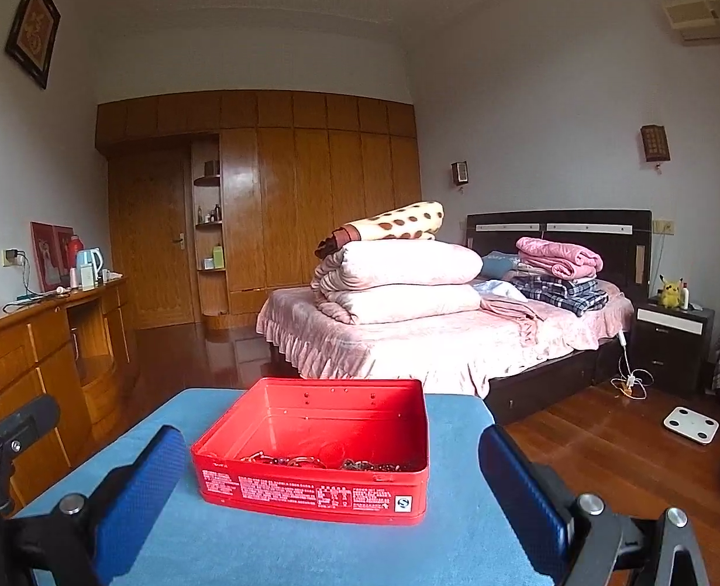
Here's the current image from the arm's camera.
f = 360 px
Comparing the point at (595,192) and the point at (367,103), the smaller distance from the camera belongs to the point at (595,192).
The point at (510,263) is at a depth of 2.53 m.
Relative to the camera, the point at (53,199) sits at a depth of 1.87 m.
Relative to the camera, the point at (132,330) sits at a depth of 2.35 m.
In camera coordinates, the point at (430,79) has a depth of 3.67 m.
